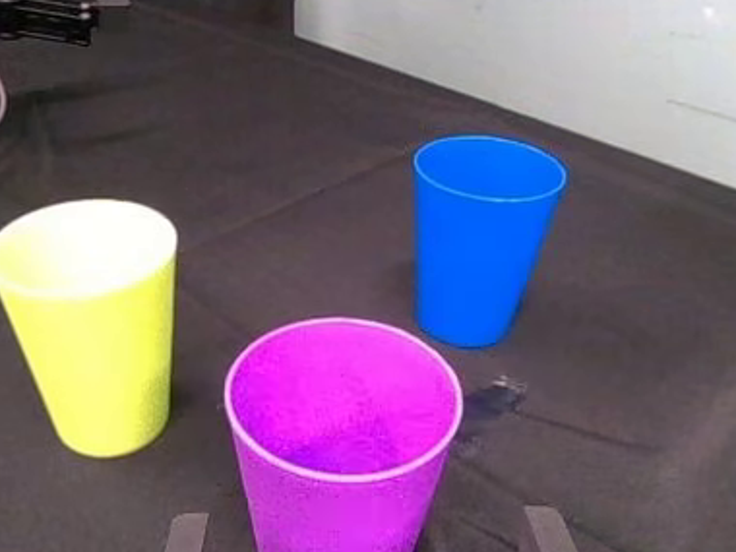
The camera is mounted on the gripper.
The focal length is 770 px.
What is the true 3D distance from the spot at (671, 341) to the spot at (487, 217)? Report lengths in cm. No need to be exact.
Around 13 centimeters

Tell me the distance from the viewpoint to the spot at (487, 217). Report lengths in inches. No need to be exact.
Around 12 inches

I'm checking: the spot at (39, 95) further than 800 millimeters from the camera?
No

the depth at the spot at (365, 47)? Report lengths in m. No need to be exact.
Around 1.05 meters

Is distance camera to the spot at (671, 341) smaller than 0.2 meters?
No

